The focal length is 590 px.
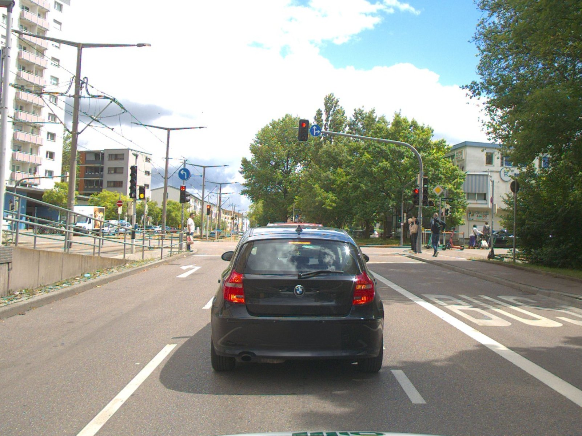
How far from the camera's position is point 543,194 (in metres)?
21.3

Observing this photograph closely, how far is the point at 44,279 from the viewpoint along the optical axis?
11587mm

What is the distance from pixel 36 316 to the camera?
9015mm

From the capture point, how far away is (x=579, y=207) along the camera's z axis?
2027 cm

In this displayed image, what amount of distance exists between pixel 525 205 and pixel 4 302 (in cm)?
1884

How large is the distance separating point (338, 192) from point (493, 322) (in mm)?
57328

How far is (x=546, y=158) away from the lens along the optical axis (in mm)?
19573

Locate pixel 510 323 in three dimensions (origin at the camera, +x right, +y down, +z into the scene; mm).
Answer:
(3395, 1552, 8978)

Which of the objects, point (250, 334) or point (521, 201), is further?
point (521, 201)

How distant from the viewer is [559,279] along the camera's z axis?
596 inches

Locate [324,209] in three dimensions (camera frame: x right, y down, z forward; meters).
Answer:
(3.78, -0.96, 66.67)

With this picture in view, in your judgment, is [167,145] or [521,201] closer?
[521,201]

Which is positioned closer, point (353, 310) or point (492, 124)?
point (353, 310)

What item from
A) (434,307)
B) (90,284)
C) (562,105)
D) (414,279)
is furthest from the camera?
(414,279)

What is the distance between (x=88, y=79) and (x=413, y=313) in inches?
954

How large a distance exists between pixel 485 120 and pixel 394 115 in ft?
159

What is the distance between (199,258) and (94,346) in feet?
54.9

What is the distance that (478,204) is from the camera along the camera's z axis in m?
61.7

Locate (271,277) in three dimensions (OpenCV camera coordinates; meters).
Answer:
(-0.17, 0.51, 5.32)

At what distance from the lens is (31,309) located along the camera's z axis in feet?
31.5

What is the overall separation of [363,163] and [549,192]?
133 ft

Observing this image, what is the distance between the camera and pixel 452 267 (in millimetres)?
19912

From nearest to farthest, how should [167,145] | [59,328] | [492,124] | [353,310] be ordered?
[353,310] < [59,328] < [492,124] < [167,145]
